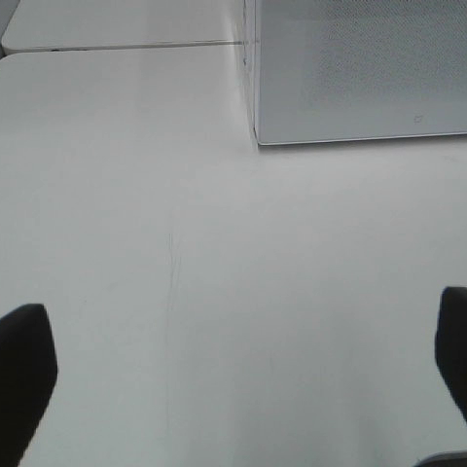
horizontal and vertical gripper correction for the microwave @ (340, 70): 95 mm right; 35 mm up.
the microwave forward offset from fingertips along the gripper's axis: 383 mm.
